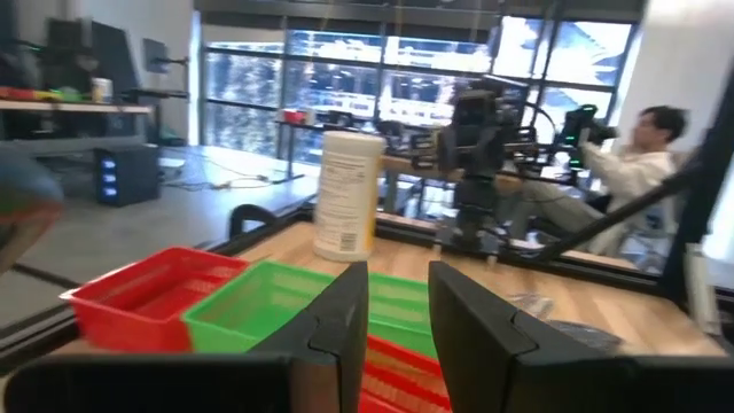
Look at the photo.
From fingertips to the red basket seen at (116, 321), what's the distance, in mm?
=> 348 millimetres.
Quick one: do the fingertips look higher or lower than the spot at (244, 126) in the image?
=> Lower.
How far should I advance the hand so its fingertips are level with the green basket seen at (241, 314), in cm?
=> 26.9 centimetres.
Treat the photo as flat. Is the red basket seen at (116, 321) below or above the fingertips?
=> Below.
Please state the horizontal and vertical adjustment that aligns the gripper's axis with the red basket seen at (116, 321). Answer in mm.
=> Left: 246 millimetres / down: 159 millimetres.
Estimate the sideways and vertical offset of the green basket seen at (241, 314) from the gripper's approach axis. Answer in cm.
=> Left: 16.1 centimetres / down: 20.8 centimetres.
